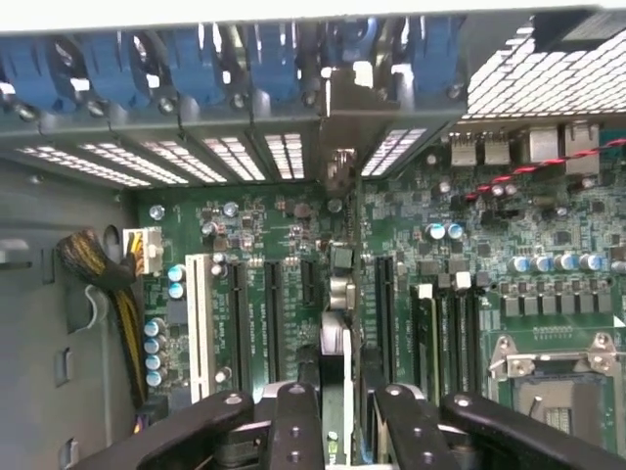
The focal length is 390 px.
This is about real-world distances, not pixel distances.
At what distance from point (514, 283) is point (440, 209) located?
60 mm

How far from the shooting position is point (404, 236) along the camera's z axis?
218 millimetres

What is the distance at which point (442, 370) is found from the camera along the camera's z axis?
0.215 m

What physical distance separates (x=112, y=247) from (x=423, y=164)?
0.577 feet

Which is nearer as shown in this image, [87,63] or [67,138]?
[87,63]

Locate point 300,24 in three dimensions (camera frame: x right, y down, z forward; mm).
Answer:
(-3, -56, 99)

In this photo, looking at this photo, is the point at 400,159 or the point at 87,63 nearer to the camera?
the point at 87,63

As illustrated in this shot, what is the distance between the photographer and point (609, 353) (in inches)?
8.45

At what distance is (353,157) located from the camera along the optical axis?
15.6 centimetres

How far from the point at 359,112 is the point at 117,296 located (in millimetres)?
156

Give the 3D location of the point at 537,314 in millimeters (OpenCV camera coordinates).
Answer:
(128, 42, 216)

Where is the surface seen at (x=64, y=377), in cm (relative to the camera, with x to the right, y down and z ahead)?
(-10.4, 5.8, 16.0)

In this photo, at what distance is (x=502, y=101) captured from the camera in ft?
0.525

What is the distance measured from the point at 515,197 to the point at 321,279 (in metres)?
0.120

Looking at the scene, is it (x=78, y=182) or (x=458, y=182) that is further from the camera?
(x=458, y=182)

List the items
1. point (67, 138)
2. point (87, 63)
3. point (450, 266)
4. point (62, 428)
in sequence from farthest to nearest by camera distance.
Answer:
point (450, 266) > point (62, 428) > point (67, 138) > point (87, 63)

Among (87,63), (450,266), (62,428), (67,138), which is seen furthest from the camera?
(450,266)

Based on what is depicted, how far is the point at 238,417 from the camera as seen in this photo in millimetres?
94

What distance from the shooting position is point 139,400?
0.702 ft

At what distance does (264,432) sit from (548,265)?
0.192 metres

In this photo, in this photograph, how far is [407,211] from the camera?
0.219 meters

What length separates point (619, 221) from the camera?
219mm

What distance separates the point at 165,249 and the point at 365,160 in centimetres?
12.6
